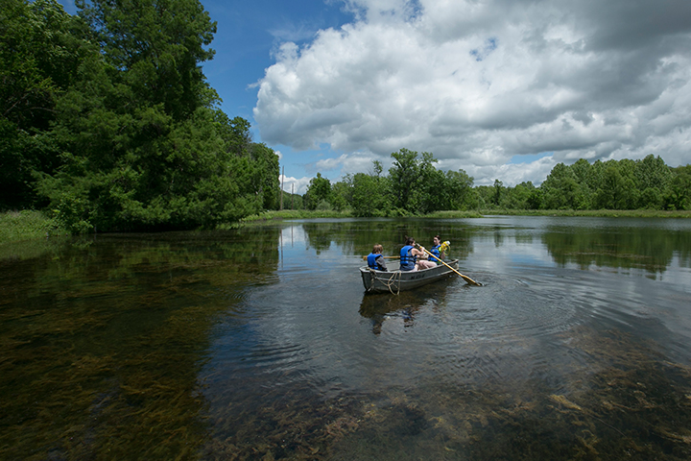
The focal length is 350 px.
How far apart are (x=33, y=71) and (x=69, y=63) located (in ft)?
24.1

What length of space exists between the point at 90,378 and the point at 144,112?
28826 mm

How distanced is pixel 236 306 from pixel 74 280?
7077 mm

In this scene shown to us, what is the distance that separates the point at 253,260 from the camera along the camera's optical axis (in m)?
17.2

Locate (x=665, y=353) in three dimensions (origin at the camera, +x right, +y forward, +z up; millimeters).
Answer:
(5864, 6480, -2260)

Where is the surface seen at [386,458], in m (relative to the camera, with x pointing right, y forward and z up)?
(0.45, 3.86, -2.49)

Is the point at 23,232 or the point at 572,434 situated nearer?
the point at 572,434

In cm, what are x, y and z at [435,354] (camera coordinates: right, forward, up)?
(163, 643, -226)

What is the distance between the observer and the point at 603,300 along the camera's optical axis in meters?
10.0

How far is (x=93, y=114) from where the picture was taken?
2716 centimetres

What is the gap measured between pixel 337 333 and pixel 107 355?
4.23 metres

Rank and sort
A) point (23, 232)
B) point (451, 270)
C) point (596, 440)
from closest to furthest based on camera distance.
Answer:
point (596, 440) < point (451, 270) < point (23, 232)

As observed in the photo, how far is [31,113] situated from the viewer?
30250mm

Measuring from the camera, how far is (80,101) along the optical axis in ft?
90.7

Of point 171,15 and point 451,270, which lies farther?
point 171,15

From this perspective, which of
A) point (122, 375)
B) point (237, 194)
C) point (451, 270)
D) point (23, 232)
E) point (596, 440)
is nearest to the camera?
point (596, 440)

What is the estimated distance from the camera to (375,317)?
28.6 ft

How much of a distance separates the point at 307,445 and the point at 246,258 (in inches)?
573

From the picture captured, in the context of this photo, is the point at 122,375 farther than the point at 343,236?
No

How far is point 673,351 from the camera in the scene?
6.61 meters

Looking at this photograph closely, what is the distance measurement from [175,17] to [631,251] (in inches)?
1491

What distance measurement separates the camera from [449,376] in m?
5.66

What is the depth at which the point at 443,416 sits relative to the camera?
4.59 m
